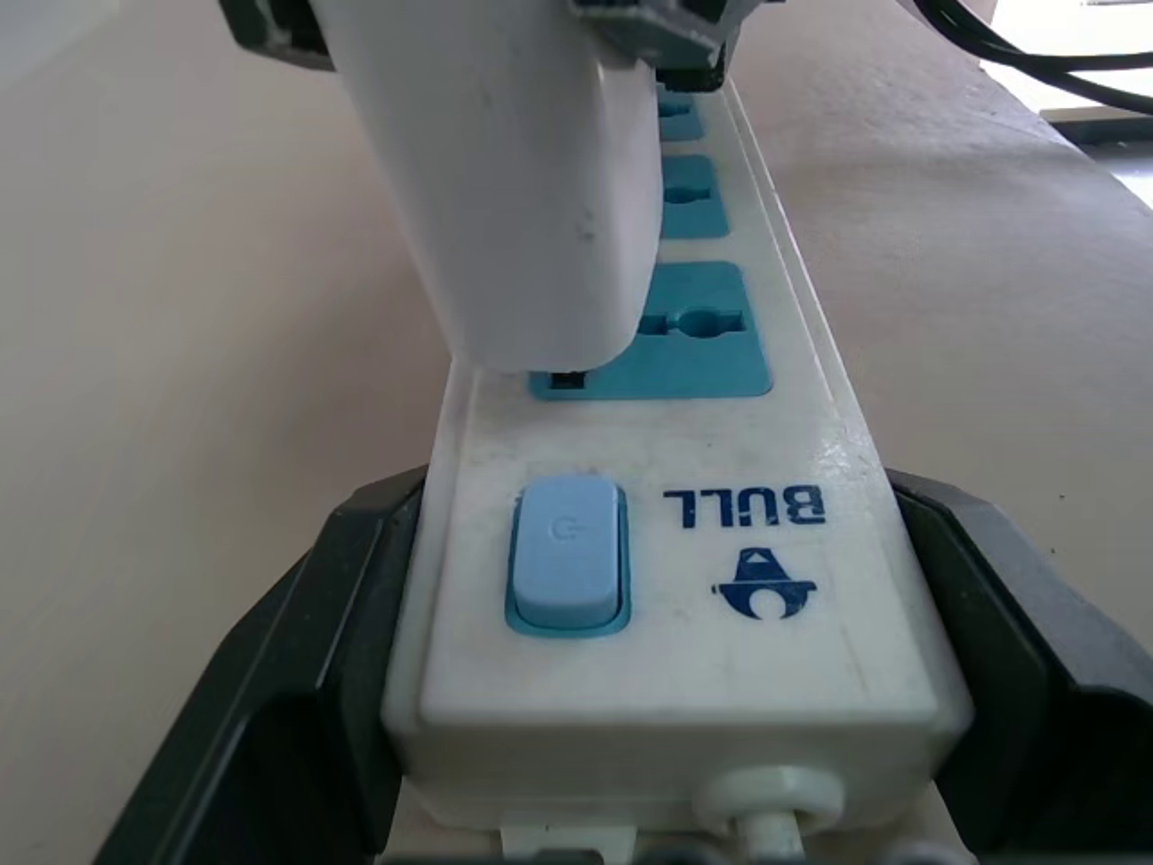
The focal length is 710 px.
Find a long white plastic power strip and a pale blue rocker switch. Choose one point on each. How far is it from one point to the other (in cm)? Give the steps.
Long white plastic power strip: at (719, 541), depth ≈ 7.7 cm
Pale blue rocker switch: at (568, 548), depth ≈ 7.4 cm
Difference across the image ≈ 1.6 cm
Depth difference = 7.7 − 7.4 = 0.3 cm
Distance = √(difference across the image² + depth difference²) = √(1.6² + 0.3²) = 1.6 cm
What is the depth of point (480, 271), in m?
0.070
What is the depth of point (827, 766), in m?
0.069
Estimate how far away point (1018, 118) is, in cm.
22.5
